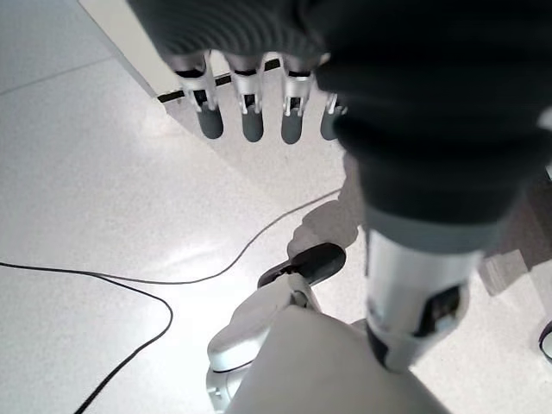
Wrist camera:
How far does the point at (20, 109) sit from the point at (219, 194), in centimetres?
58.6 cm
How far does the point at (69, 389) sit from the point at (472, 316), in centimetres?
83.6 cm
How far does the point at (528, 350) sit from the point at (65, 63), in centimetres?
122.8 cm
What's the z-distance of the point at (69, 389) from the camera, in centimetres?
57.1 cm
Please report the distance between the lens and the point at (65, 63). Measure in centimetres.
70.2 cm
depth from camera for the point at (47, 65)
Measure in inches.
27.8 in
